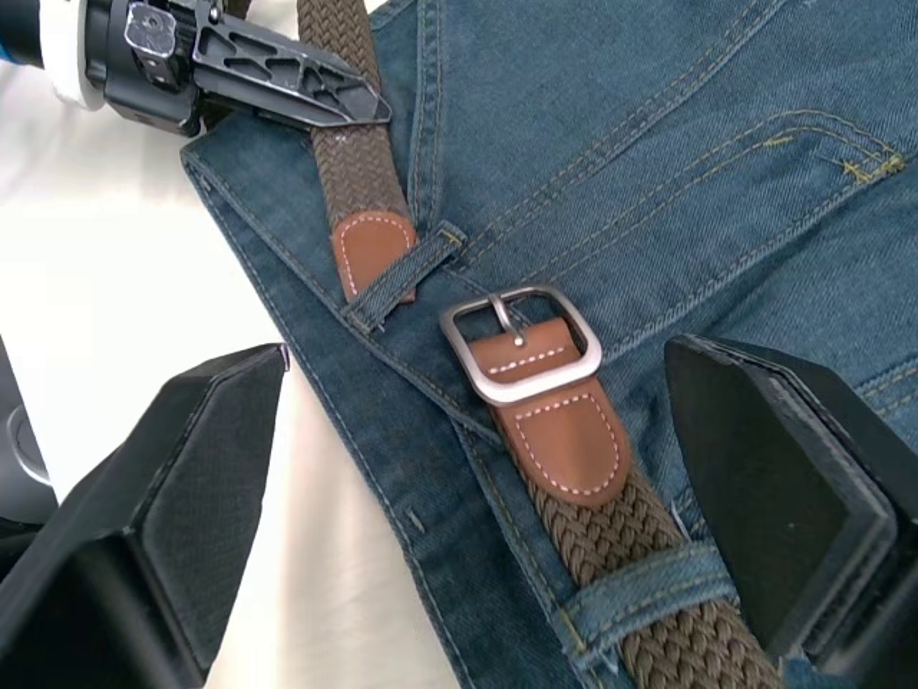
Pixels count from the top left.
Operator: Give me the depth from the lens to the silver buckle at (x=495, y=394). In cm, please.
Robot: 15.5 cm.
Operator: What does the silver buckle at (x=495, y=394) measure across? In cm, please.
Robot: 4.0 cm.
